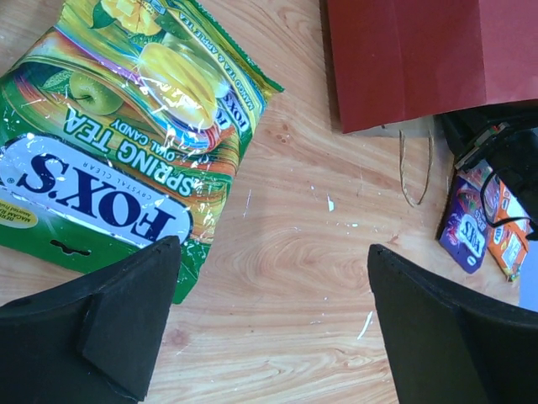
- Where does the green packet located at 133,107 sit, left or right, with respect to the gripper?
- Left!
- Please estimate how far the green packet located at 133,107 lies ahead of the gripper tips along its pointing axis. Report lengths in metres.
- 0.063 metres ahead.
